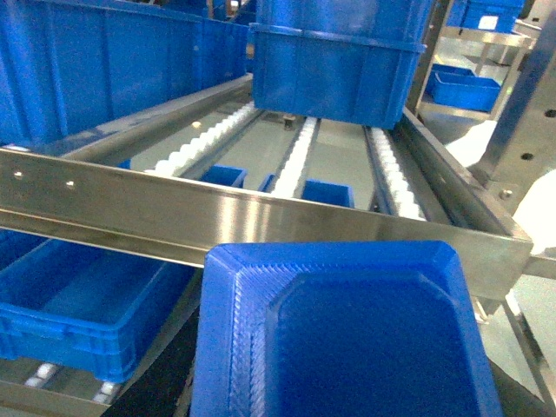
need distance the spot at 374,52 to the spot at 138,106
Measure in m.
0.453 m

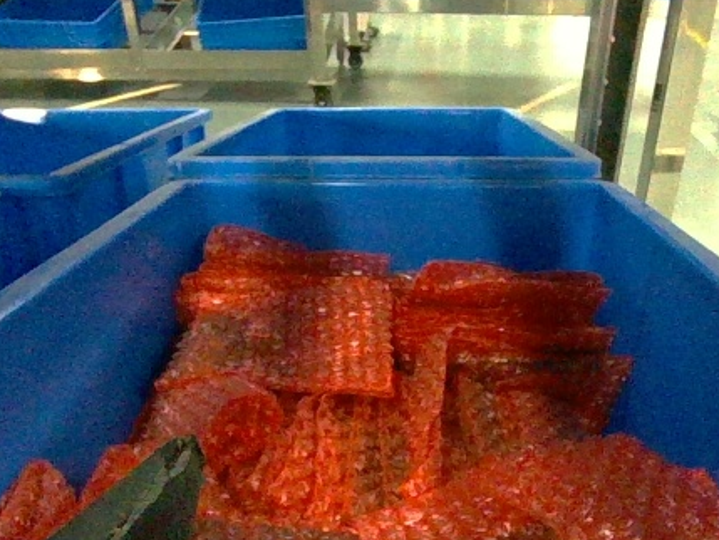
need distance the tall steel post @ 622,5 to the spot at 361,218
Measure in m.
0.418 m

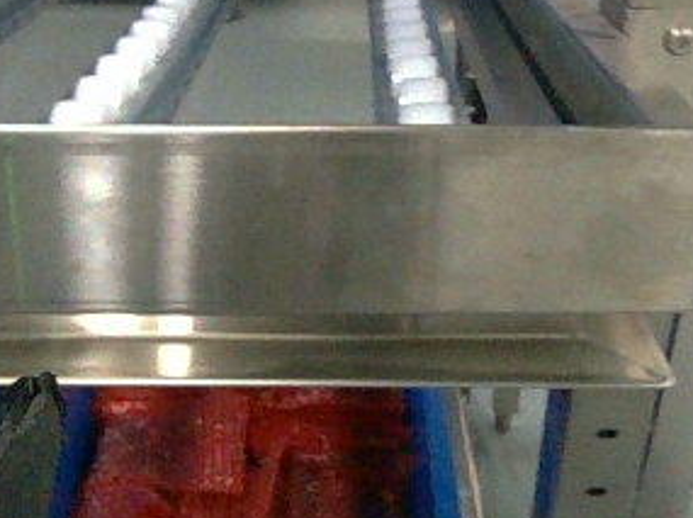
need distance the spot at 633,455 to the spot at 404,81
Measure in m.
0.282 m

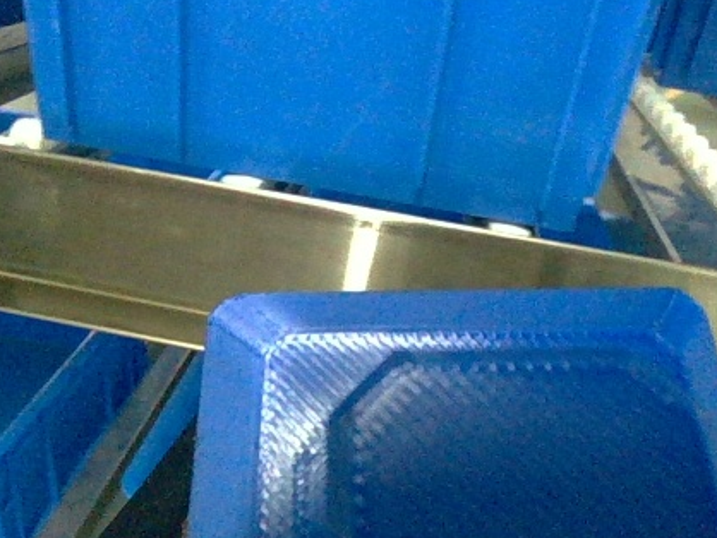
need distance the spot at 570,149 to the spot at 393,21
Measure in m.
0.108 m

